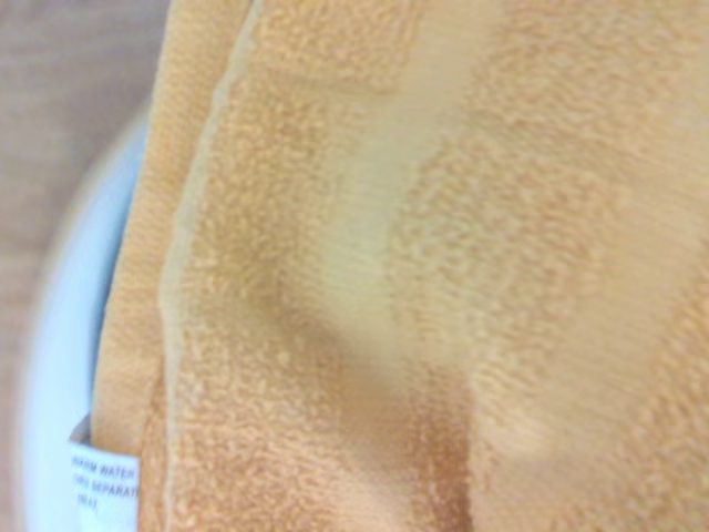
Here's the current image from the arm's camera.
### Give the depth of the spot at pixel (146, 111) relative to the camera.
Roughly 197 millimetres.

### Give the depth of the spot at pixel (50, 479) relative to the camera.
Roughly 198 millimetres.

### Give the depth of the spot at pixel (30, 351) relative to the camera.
Roughly 201 millimetres.

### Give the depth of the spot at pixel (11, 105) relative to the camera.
Roughly 206 millimetres.

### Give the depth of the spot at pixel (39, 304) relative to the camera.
Roughly 202 millimetres.

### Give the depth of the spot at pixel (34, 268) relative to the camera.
Roughly 204 millimetres.

